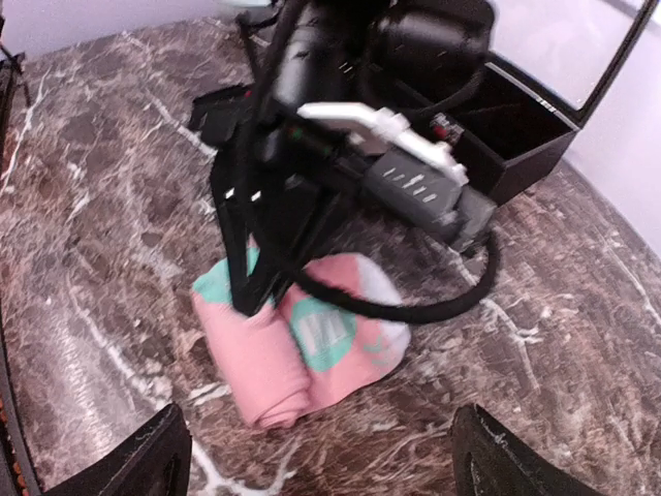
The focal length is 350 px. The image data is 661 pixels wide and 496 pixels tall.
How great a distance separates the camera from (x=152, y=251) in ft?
0.76

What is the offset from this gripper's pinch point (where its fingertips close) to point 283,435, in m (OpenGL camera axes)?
(-0.021, -0.051, -0.082)

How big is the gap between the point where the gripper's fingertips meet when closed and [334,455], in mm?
101

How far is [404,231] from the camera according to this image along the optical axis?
0.945ft

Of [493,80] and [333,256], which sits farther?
[493,80]

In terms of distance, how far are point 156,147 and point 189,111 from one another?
71 mm

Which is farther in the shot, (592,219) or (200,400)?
(592,219)

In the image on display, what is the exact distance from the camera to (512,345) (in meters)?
0.24

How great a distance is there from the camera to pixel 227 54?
1.477ft

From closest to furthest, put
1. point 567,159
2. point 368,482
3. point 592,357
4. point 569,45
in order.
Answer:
point 368,482
point 592,357
point 569,45
point 567,159

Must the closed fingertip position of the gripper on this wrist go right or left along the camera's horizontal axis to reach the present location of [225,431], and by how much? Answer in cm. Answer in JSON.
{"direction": "left", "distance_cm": 5.2}

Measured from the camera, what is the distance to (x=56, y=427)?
0.475ft

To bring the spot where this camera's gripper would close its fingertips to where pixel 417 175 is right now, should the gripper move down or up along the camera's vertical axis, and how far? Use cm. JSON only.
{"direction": "up", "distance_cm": 8.0}

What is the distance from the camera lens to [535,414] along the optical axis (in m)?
0.20

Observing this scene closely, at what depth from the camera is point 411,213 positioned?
0.418 feet

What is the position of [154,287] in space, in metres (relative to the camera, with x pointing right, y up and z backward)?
(-0.110, -0.026, -0.215)

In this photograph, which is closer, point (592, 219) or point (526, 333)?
point (526, 333)

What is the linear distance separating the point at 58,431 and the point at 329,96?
9.32 inches

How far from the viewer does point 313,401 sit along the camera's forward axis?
0.605 ft

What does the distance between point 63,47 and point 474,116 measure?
699mm

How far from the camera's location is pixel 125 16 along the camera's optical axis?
1.609 feet

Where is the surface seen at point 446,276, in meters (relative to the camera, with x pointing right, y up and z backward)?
(0.099, -0.022, -0.267)

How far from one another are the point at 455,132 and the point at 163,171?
25.2 centimetres

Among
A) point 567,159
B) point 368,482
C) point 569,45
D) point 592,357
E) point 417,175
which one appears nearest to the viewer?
point 417,175

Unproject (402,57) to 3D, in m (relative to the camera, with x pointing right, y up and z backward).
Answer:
(0.044, 0.104, -0.170)

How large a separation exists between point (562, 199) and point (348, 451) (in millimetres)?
402

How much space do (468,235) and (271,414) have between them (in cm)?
11.7
